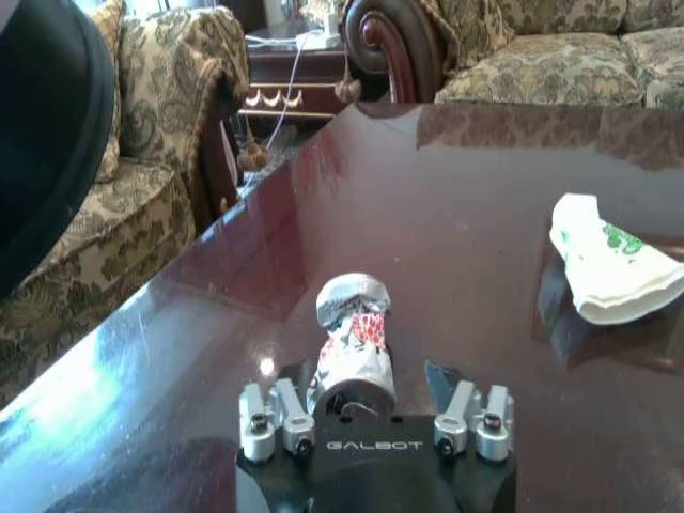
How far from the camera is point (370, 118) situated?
27.92 inches

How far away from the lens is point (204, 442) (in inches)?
9.24

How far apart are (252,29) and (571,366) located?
2.40 meters

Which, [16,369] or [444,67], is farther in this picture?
[444,67]

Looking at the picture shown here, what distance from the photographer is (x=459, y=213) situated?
0.41m

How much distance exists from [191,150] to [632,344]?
0.90m

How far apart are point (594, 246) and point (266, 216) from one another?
0.35 metres

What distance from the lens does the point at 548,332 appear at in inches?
10.58

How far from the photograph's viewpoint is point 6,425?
263 mm

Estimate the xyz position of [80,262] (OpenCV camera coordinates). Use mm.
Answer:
(-498, 2, 644)

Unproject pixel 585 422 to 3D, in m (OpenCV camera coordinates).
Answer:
(0.149, 0.076, 0.216)

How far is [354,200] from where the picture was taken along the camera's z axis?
46.0cm

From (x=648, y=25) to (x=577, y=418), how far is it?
1.53 m

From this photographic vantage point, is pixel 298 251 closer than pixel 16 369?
Yes

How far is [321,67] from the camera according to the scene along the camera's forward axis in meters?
1.35

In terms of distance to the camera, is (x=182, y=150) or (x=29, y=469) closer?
(x=29, y=469)

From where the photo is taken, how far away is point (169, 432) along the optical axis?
0.798 ft

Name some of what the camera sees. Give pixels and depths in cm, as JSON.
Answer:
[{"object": "small crumpled foil-and-red scrap", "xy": [354, 338], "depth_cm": 22.0}]
